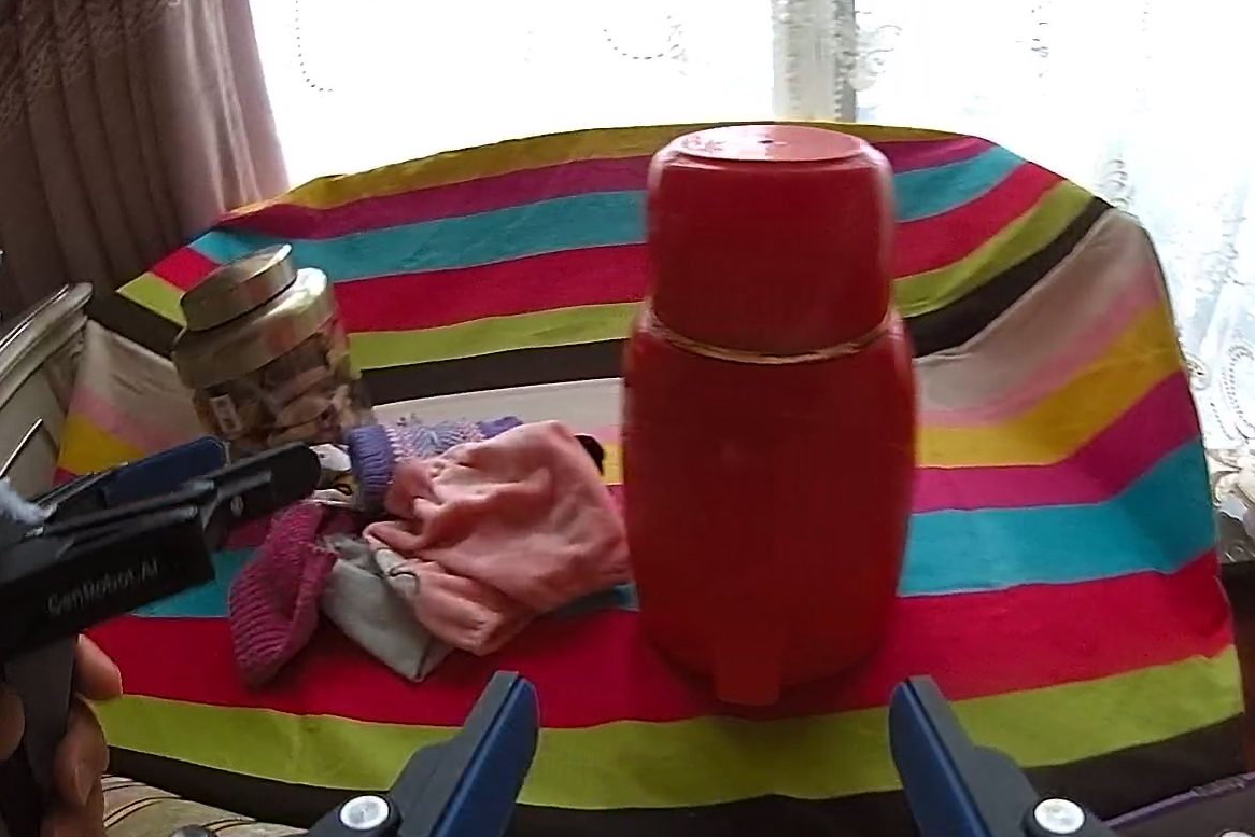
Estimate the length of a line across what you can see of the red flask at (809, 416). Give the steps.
Physical size ≈ 11.1 cm
Edges: (622, 416), (916, 416)
Apparent size = 916 − 622 = 294 px
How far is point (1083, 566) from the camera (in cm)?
35.0
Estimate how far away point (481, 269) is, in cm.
57.8
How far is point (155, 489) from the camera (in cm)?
18.8
